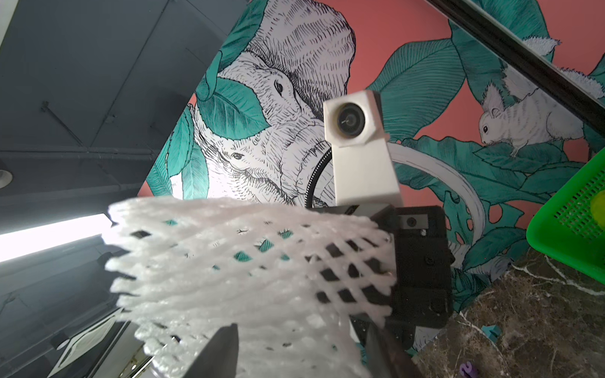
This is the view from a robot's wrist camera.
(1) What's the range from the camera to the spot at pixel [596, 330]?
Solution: 39 cm.
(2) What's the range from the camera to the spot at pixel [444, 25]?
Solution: 63 cm.
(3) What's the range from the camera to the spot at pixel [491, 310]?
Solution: 57 cm.
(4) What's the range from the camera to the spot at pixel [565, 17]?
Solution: 47 cm.
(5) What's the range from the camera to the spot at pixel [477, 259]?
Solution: 67 cm.
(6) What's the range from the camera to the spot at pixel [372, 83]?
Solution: 67 cm.
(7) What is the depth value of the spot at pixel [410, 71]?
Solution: 65 cm.
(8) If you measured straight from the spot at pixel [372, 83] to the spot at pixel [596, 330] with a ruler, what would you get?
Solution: 60 cm.
